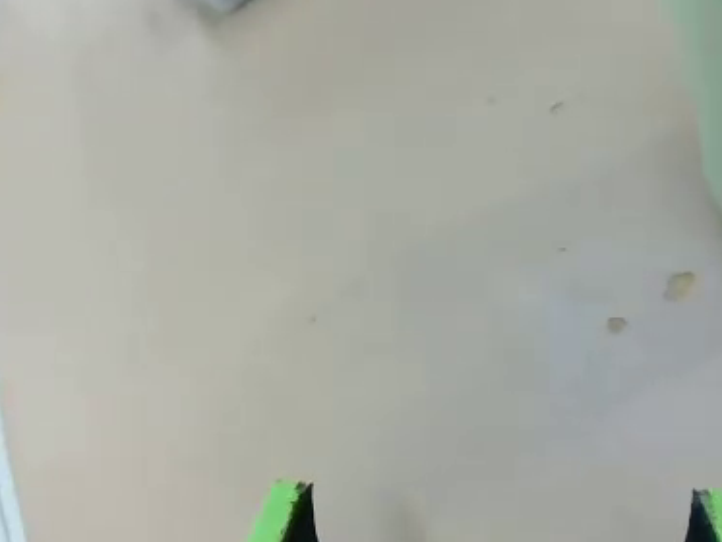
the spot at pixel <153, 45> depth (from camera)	362 mm.
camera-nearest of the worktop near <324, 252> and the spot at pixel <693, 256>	The spot at pixel <693, 256>.
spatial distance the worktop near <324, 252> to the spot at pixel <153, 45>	188 mm.
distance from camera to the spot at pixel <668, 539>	168 mm.
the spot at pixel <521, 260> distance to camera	219 mm.
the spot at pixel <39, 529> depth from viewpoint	277 mm.
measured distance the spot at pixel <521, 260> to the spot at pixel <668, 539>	97 mm.
